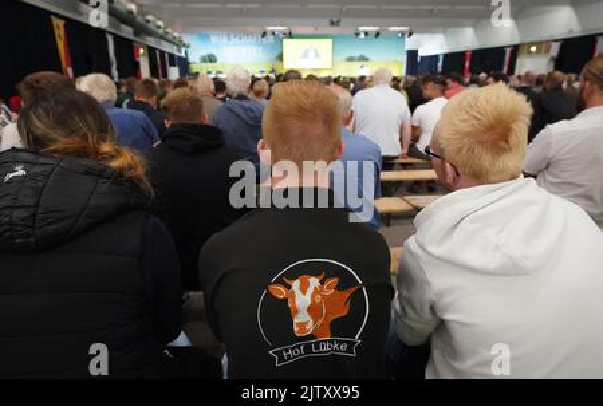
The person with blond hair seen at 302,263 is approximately 17.2 inches in width.
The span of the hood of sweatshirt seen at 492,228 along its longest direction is 14.0 inches.
